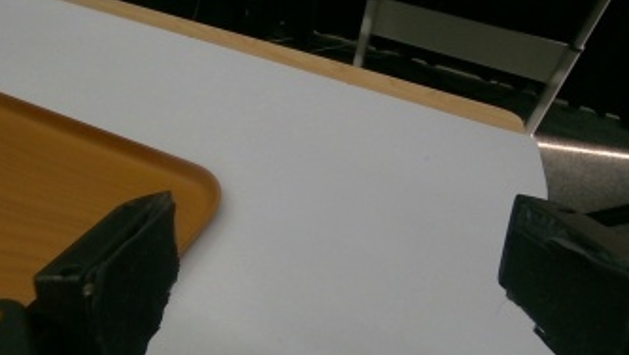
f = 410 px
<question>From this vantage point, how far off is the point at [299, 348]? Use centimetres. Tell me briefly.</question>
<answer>From the viewpoint of this photo, the point at [299, 348] is 20.8 cm away.</answer>
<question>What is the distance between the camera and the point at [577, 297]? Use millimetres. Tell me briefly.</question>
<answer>From where the picture was taken, the point at [577, 297] is about 75 mm away.</answer>
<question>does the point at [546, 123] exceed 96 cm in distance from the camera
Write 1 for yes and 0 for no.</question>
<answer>1</answer>
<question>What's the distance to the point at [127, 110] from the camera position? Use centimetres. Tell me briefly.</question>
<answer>In this image, the depth of the point at [127, 110] is roughly 35.3 cm.</answer>
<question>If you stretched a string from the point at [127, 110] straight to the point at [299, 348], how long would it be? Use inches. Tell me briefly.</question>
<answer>The 3D distance between the point at [127, 110] and the point at [299, 348] comes to 10.2 in.</answer>
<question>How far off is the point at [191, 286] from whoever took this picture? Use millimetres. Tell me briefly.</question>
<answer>The distance between the lens and the point at [191, 286] is 226 mm.</answer>
